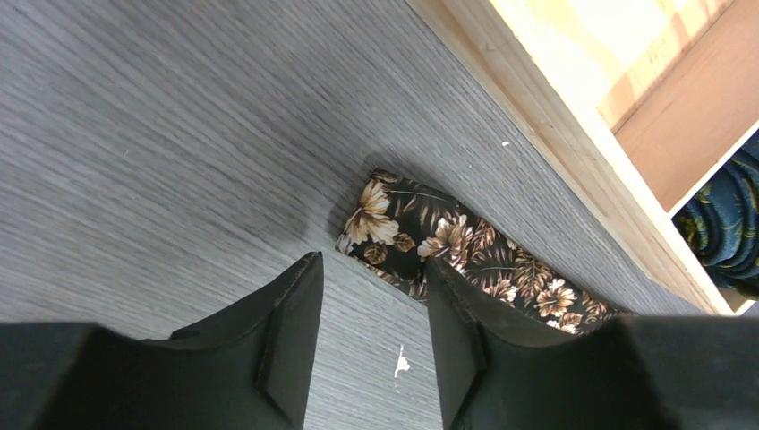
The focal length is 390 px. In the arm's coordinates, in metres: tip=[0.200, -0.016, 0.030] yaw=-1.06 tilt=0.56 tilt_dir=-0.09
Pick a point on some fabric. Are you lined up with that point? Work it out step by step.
Fabric: at (409, 224)
Going straight down, the gripper lands at: (369, 259)
Gap right in the image ≈ 0.015 m
Gap up in the image ≈ 0.013 m
Image right, in the arm's axes = (cos(yaw), sin(yaw)) = (cos(-1.06), sin(-1.06)) = (0.489, -0.872)
Image up, in the arm's axes = (-sin(yaw), cos(yaw)) = (0.872, 0.489)
Move = gap right × image right + gap up × image up = 0.015 × (0.489, -0.872) + 0.013 × (0.872, 0.489) = (0.019, -0.007) m
Target = tip + move = (0.200, -0.016) + (0.019, -0.007) = (0.219, -0.023) m
Distance to move = √(0.019² + (-0.007)²) = 0.02025 m
Lined up (within 0.02 m)? 0.02025 ≥ 0.02, so no
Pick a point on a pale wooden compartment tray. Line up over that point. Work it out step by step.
Pale wooden compartment tray: at (620, 80)
Going straight down, the gripper lands at: (369, 259)
Gap right in the image ≈ 0.119 m
Gap up in the image ≈ 0.064 m
Image right, in the arm's axes = (cos(yaw), sin(yaw)) = (cos(-1.06), sin(-1.06)) = (0.489, -0.872)
Image up, in the arm's axes = (-sin(yaw), cos(yaw)) = (0.872, 0.489)
Move = gap right × image right + gap up × image up = 0.119 × (0.489, -0.872) + 0.064 × (0.872, 0.489) = (0.114, -0.072) m
Target = tip + move = (0.200, -0.016) + (0.114, -0.072) = (0.314, -0.088) m
Distance to move = √(0.114² + (-0.072)²) = 0.135 m
Already lined up (within 0.02 m)? 0.135 ≥ 0.02, so no
